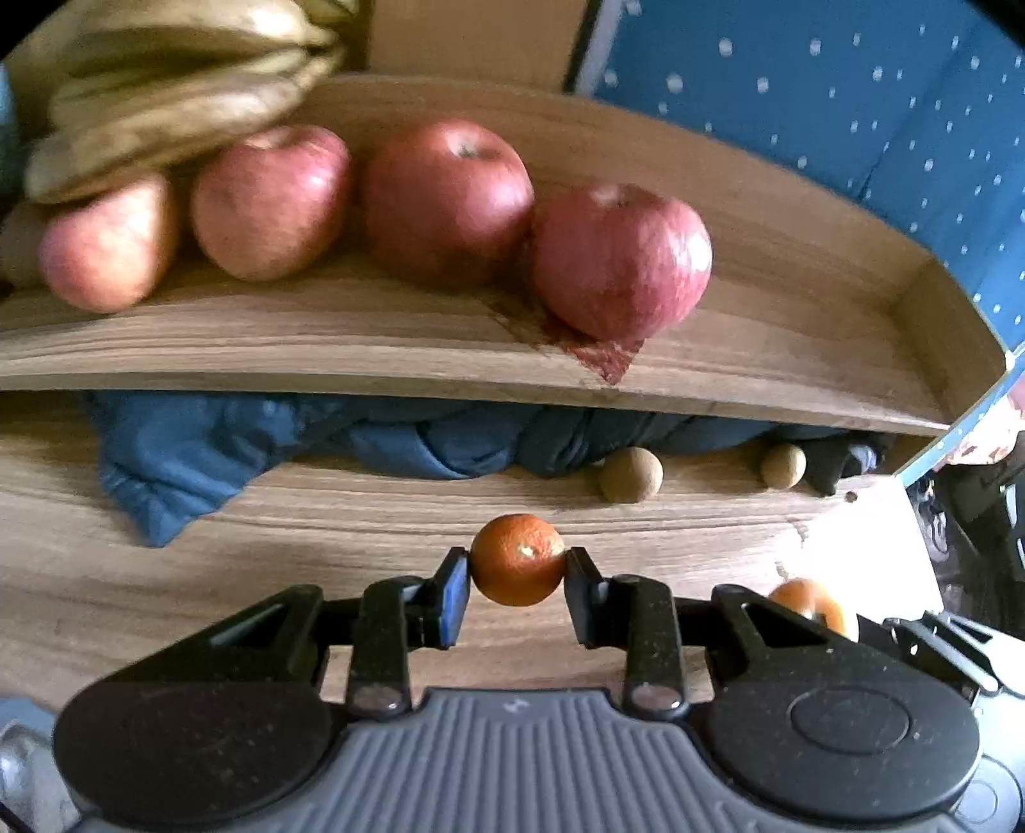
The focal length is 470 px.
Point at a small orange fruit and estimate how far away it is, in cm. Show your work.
Pixel: (517, 556)
Endpoints: (517, 514), (517, 605)
Size in the image = 605 − 514 = 91 px
Physical size ≈ 2.8 cm
Distance = focal length × physical size ÷ size in the image = 470 × 2.8 ÷ 91 = 14.5 cm
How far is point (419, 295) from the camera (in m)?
0.176
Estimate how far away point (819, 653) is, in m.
0.064
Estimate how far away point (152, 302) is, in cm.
14.9
